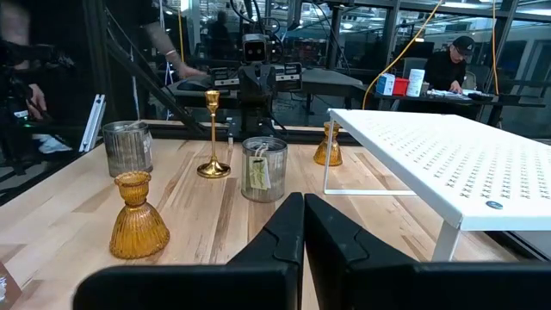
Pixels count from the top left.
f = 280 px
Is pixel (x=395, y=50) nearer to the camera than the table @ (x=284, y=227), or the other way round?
The table @ (x=284, y=227)
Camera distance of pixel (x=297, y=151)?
719 mm
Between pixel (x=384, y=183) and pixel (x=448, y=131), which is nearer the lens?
Pixel (x=448, y=131)
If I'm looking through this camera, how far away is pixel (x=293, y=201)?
97 mm
